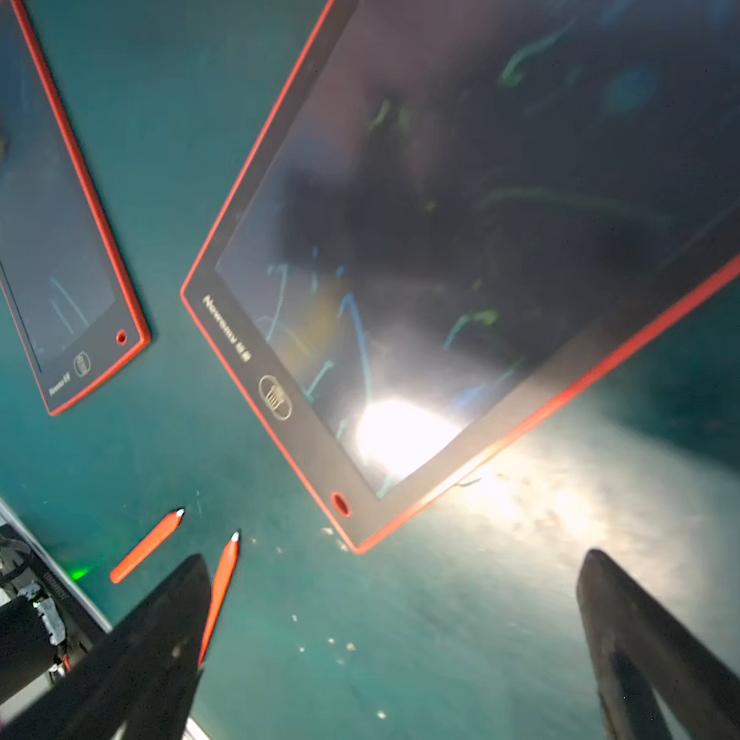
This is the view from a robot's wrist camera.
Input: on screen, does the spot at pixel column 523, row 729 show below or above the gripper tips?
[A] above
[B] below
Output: [B] below
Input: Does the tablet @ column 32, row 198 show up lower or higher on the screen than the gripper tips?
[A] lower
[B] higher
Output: [B] higher
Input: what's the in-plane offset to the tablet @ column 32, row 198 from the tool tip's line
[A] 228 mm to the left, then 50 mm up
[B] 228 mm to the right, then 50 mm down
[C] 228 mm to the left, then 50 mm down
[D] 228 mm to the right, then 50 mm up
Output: [A] 228 mm to the left, then 50 mm up
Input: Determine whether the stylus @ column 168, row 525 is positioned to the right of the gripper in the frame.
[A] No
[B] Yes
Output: [A] No
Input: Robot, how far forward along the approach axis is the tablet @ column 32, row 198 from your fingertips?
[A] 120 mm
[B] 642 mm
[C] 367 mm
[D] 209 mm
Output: [D] 209 mm
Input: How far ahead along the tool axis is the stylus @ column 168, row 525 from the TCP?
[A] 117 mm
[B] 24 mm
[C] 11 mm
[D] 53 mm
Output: [A] 117 mm
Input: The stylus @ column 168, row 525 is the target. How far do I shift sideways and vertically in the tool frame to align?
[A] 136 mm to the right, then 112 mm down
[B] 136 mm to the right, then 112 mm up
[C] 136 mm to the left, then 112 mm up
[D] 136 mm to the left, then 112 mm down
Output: [D] 136 mm to the left, then 112 mm down
